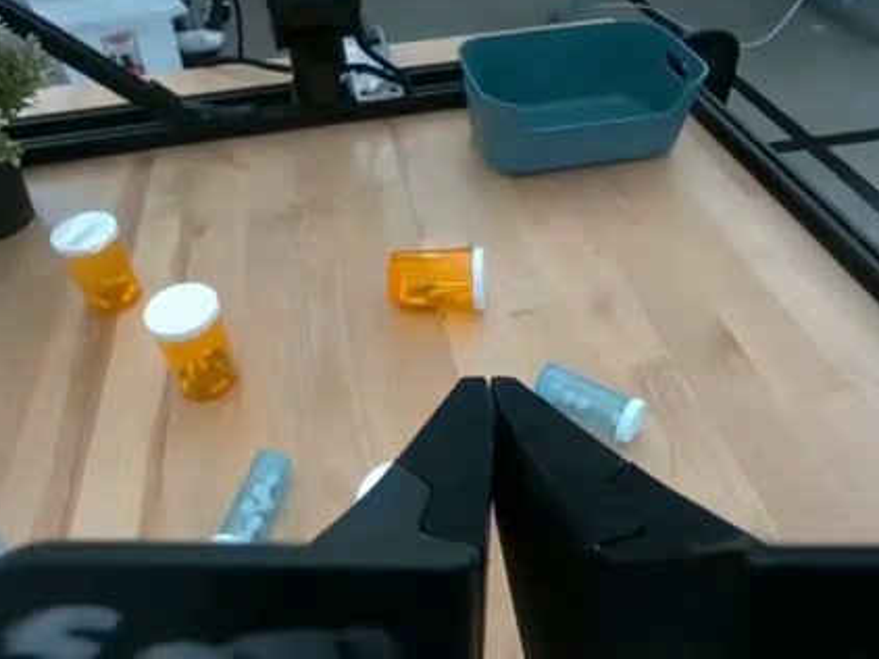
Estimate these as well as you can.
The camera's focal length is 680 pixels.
Is the small pale blue bottle at (605, 409) left or right of the robot hand?
Options: left | right
Answer: right
What forward distance along the gripper's axis separates the fingertips from the small pale blue bottle at (605, 409)?
Options: 9.6 in | 5.7 in
Answer: 9.6 in
